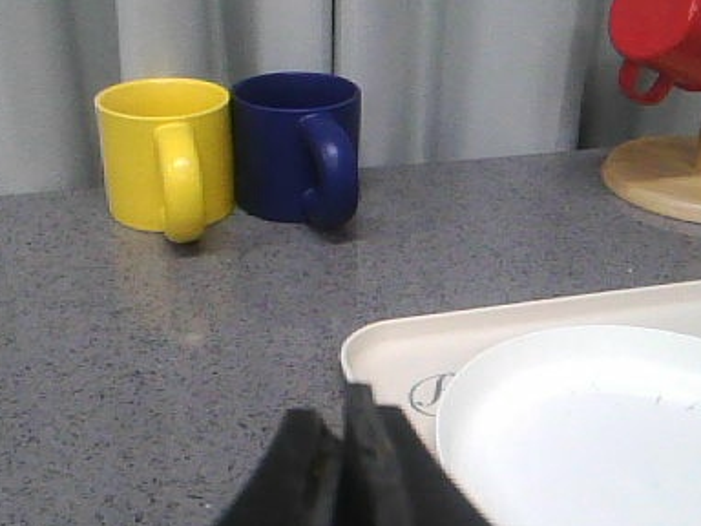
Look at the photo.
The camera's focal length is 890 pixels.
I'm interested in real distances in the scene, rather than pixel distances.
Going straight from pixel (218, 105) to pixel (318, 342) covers 0.210 m.
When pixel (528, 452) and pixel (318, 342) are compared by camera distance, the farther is pixel (318, 342).
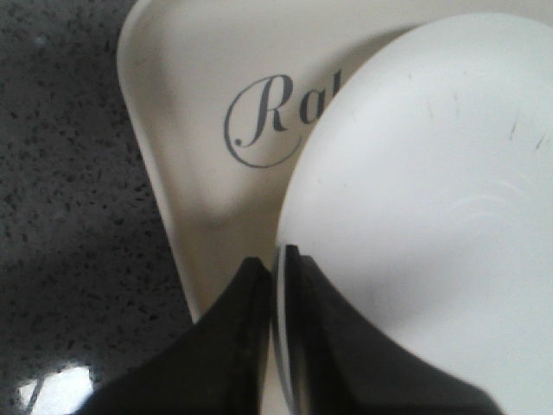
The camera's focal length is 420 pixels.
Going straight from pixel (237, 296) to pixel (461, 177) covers 0.114 m.
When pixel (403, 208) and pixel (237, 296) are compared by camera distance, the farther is pixel (403, 208).
